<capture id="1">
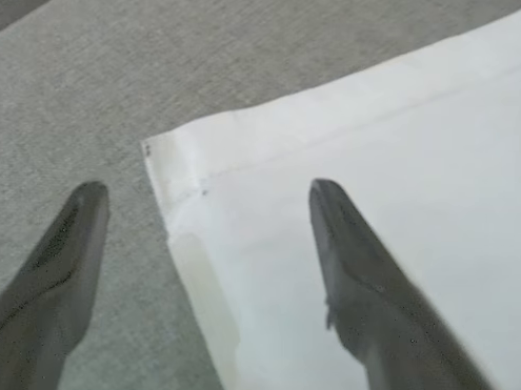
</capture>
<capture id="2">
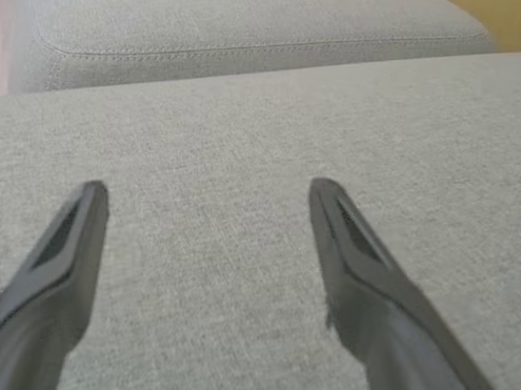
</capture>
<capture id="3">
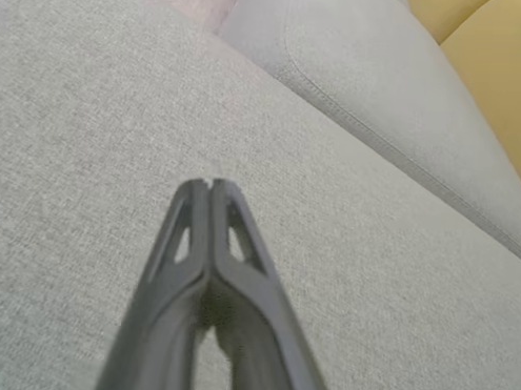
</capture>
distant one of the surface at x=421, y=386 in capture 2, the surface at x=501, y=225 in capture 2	the surface at x=501, y=225 in capture 2
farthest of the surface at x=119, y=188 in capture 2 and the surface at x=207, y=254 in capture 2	the surface at x=119, y=188 in capture 2
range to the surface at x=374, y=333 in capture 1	3.0 inches
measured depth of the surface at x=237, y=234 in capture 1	5.4 inches
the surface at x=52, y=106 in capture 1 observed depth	5.9 inches
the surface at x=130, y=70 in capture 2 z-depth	17.9 inches
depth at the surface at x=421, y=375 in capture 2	2.7 inches
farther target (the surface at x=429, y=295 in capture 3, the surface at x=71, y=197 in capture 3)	the surface at x=429, y=295 in capture 3
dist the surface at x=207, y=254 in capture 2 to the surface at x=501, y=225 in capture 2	4.3 inches
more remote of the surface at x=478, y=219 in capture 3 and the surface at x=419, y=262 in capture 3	the surface at x=478, y=219 in capture 3
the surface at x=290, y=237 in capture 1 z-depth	5.4 inches
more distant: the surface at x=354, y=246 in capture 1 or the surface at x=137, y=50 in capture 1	the surface at x=137, y=50 in capture 1
